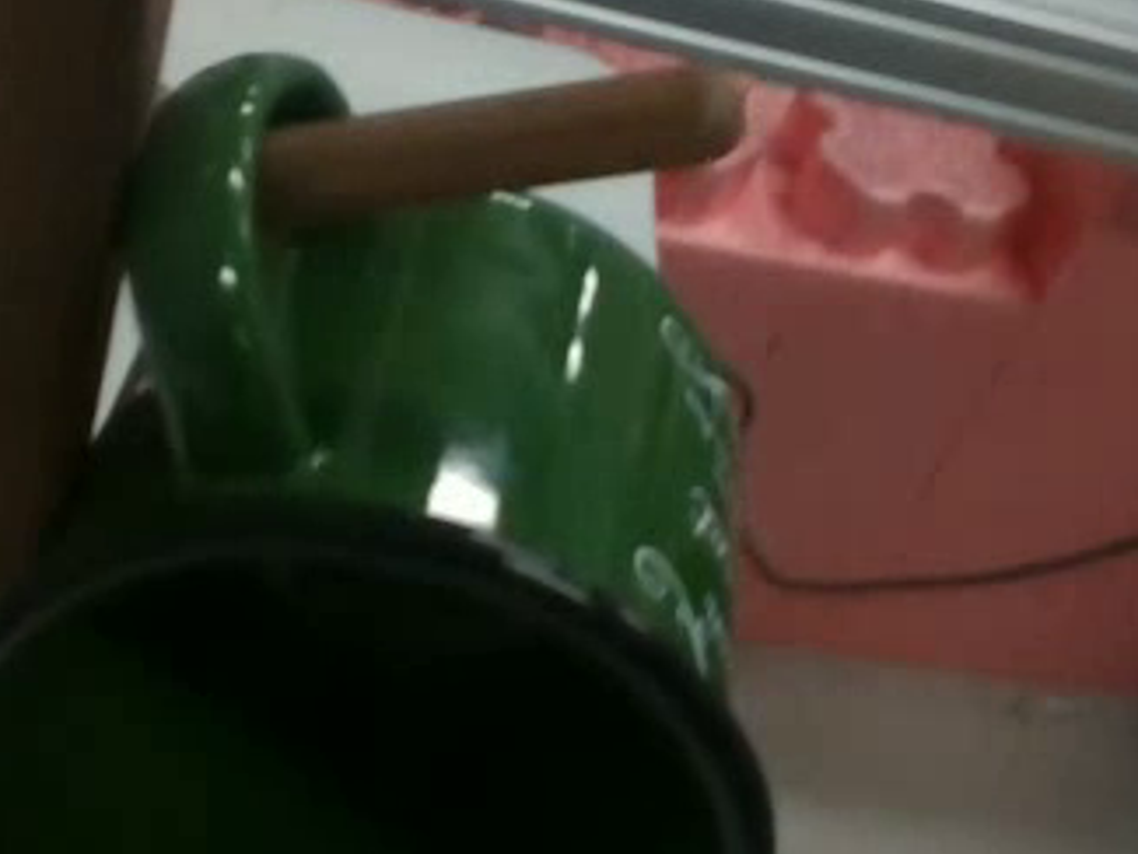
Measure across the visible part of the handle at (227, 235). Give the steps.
True span ≈ 4.3 cm
Edges: (200, 473), (248, 56)
Span in the image = sqrt((248 - 200)^2 + (473 - 56)^2) = 420 px
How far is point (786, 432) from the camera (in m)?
1.320
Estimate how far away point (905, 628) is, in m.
1.479
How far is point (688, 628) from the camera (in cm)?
21.7
